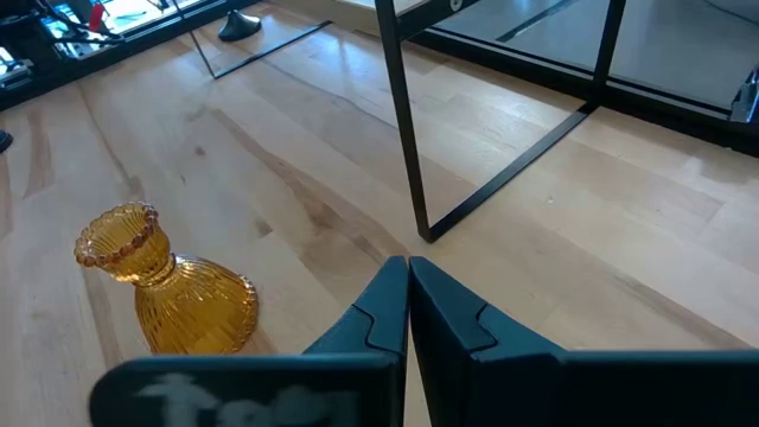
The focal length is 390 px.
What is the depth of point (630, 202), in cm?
25.5
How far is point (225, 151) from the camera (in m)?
0.380
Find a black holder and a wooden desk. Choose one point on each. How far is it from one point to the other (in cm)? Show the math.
Black holder: pixel (241, 25), depth ≈ 59.2 cm
Wooden desk: pixel (557, 225), depth ≈ 25.2 cm
Difference across the image ≈ 44.3 cm
Depth difference = 59.2 − 25.2 = 34.0 cm
Straight-line distance = √(difference across the image² + depth difference²) = √(44.3² + 34.0²) = 55.8 cm
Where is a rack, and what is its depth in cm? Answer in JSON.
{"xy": [408, 141], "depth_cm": 20.2}
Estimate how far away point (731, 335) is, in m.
0.190
